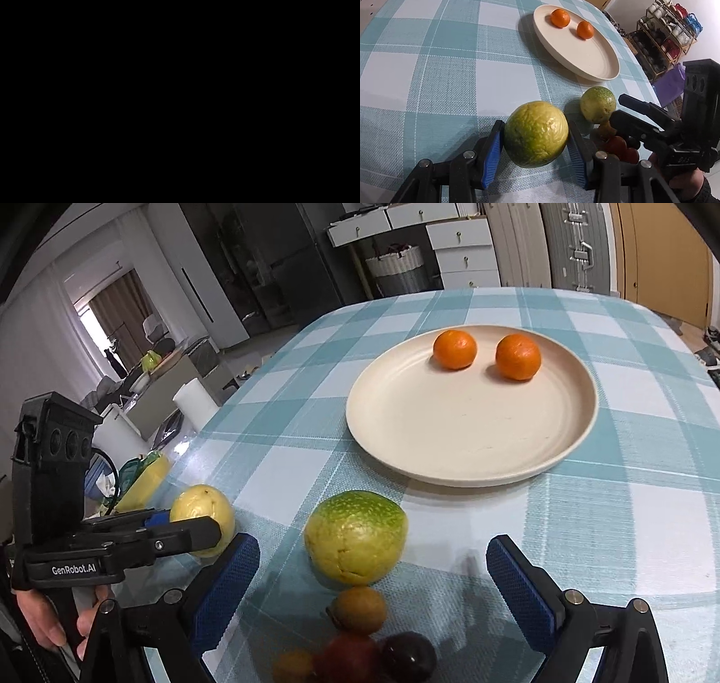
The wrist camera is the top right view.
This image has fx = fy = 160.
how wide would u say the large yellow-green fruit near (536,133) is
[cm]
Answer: 5
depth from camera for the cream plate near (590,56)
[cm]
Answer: 31
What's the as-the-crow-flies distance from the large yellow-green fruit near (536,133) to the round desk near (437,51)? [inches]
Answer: 6
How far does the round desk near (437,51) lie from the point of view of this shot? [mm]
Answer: 172
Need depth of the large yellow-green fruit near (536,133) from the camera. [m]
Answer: 0.10
